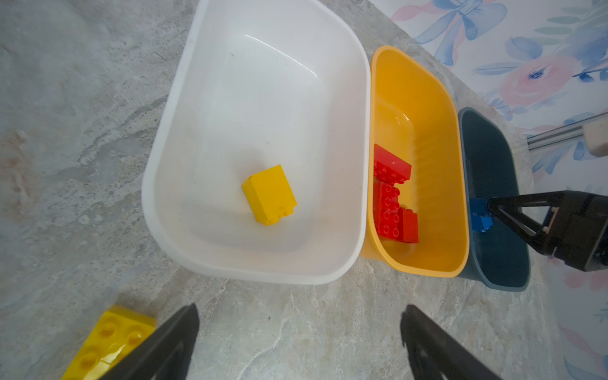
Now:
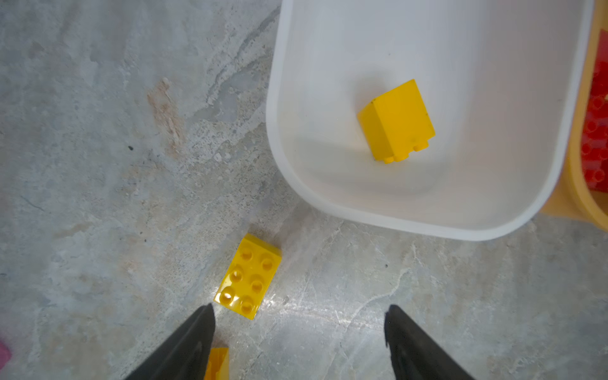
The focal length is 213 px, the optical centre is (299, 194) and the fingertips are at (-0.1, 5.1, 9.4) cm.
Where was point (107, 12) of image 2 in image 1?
out of view
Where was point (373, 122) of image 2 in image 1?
[252, 193]
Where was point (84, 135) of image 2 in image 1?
out of view
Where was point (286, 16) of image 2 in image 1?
[174, 97]
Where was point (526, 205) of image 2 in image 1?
[352, 251]
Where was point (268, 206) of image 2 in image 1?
[144, 271]
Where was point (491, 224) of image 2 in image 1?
[335, 267]
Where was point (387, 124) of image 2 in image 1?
[260, 196]
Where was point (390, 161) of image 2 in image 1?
[267, 223]
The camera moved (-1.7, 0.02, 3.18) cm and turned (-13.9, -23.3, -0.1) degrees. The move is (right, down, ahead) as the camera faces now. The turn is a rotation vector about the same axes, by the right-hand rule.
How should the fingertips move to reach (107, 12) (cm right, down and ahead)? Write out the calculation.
In image 1: out of view, so can't triangulate
Depth by eye ≈ 15.9 cm
Right of the camera ≈ -14.3 cm
Down from the camera ≈ -12.8 cm
From the fingertips = (right, down, depth) - fingertips = (-14.3, -12.8, 15.9) - (-0.1, 5.1, 9.4) = (-14.2, -17.9, 6.5) cm
Would closing now pinch that exact spot? no
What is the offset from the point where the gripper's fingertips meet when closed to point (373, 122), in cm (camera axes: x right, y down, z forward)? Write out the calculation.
In image 1: (252, 193)
Lens distortion: small
With the camera's turn undone = (252, 193) rotated by (13.9, 23.3, 0.1) degrees = (340, 140)
Shift in x = 340 - 373 = -33 px
Pixels from centre = 340 - 299 = 41 px
Depth = (focal length · move right - pixels from centre · move ahead) / shift = (213 · (-1.7) - 41 · 3.18) / (-33) = (-362.1 - 130.38) / (-33) = -492.48 / (-33) = 14.9 cm
Right of the camera ≈ 5.2 cm
Down from the camera ≈ -4.7 cm
From the fingertips = (right, down, depth) - fingertips = (5.2, -4.7, 14.9) - (-0.1, 5.1, 9.4) = (5.3, -9.8, 5.5) cm
Would closing now pinch that exact spot? no
